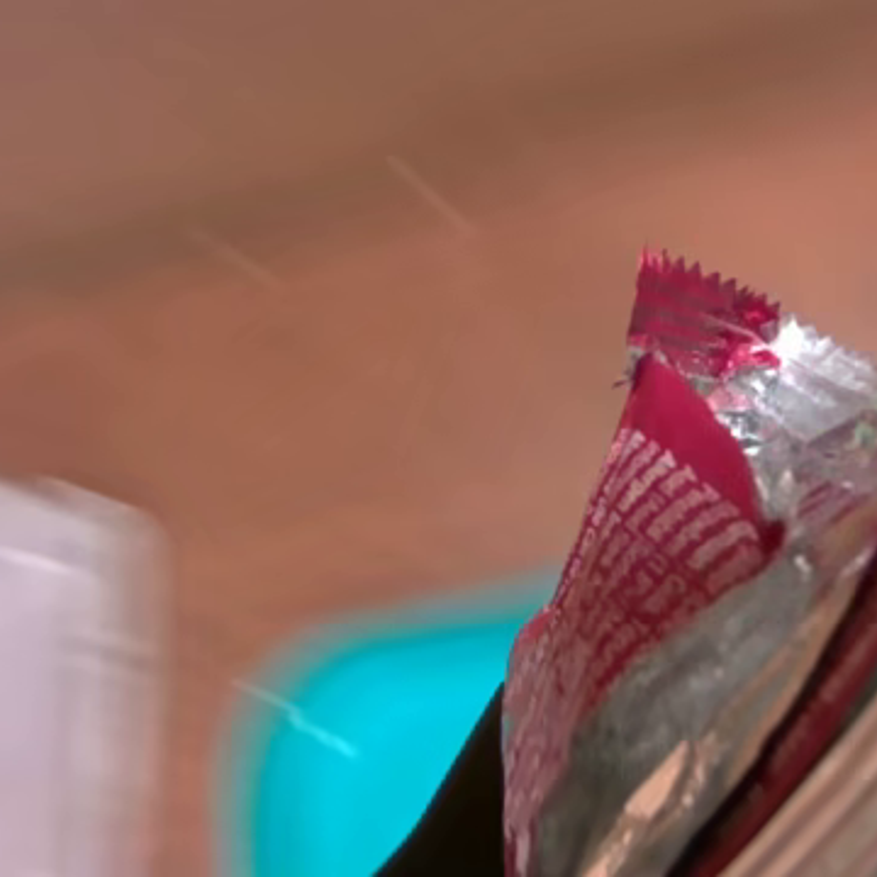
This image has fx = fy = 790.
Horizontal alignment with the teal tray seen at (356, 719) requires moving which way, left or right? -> From what I can see, left.
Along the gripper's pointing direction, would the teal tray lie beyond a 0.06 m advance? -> Yes
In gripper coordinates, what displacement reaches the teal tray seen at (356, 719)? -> You'd move 0.062 m to the left, 0.126 m down and 0.124 m forward.
